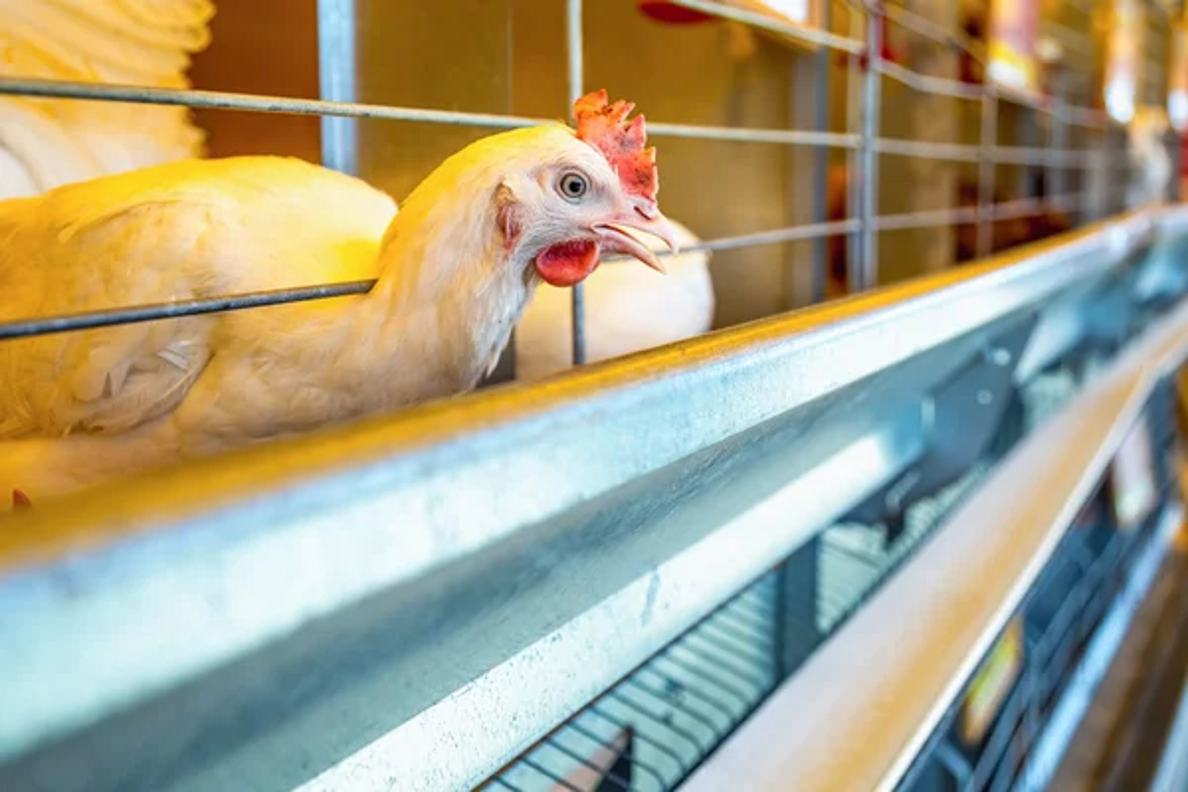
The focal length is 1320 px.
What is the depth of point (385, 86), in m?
0.594
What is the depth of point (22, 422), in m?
0.516
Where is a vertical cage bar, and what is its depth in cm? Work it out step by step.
Pixel: (987, 167)
Edge pixels: (983, 256), (989, 76)
Apparent size = sqrt((989 - 983)**2 + (256 - 76)**2) = 180 px
Physical size ~ 16.0 cm
Depth = focal length * physical size / apparent size = 1320 * 16.0 / 180 = 117.3 cm
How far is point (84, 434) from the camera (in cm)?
51.7
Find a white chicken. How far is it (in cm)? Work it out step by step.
Pixel: (618, 311)
Edge pixels: (515, 351), (709, 276)
Apparent size = sqrt((709 - 515)**2 + (351 - 276)**2) = 208 px
Physical size ~ 11.7 cm
Depth = focal length * physical size / apparent size = 1320 * 11.7 / 208 = 74.2 cm
